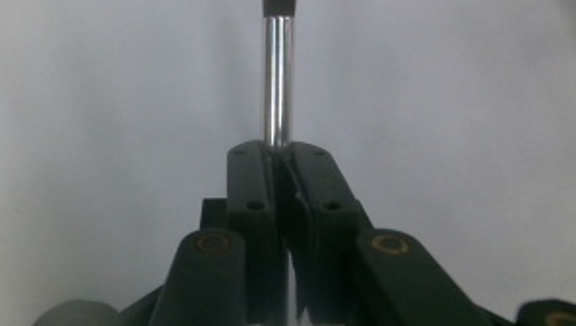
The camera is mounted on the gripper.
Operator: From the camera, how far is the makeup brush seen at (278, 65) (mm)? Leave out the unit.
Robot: 102
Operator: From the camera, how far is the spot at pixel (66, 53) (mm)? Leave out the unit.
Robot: 135
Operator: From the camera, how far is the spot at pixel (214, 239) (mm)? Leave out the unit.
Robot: 71
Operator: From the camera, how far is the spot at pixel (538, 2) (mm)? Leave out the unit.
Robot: 150
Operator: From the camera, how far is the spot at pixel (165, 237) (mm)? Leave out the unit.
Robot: 141
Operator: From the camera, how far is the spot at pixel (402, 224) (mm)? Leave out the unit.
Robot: 148
